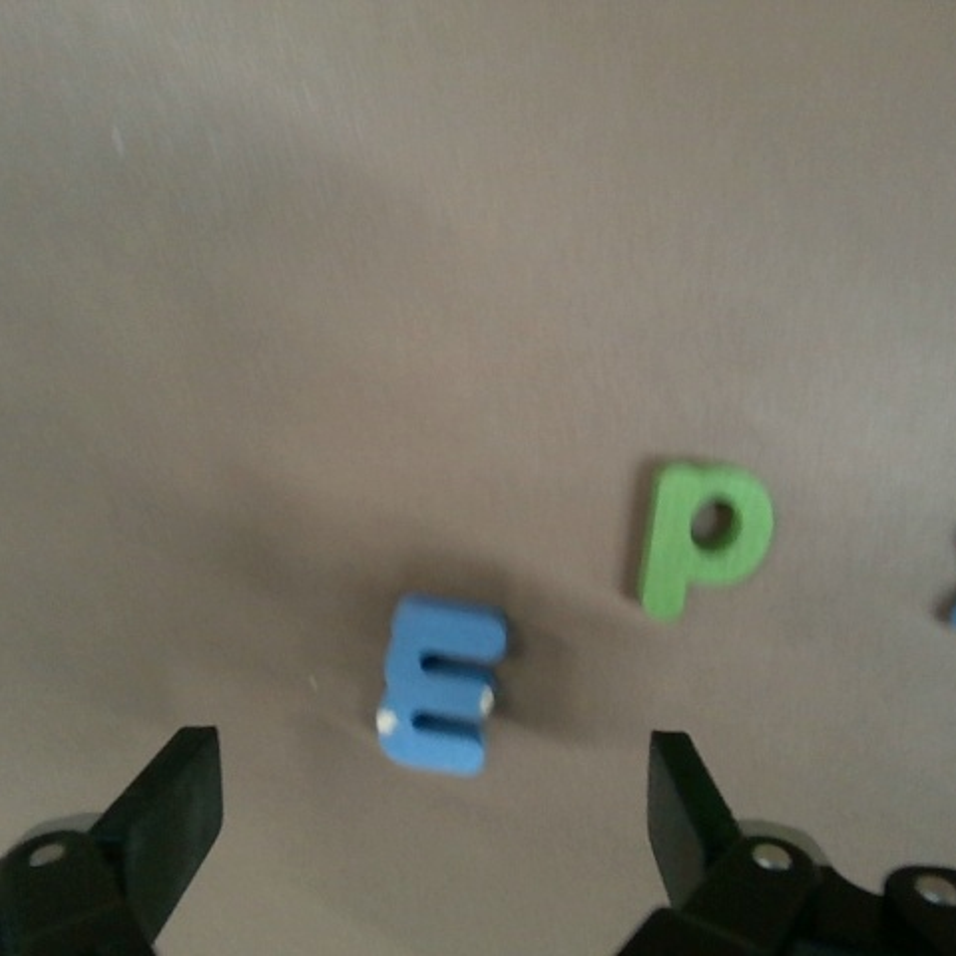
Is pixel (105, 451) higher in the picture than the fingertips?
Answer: Yes
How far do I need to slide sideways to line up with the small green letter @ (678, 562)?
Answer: Right 2.0 inches
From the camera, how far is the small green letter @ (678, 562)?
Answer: 6.2 inches
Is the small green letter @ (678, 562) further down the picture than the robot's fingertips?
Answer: No
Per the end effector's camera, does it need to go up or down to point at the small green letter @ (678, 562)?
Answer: Up
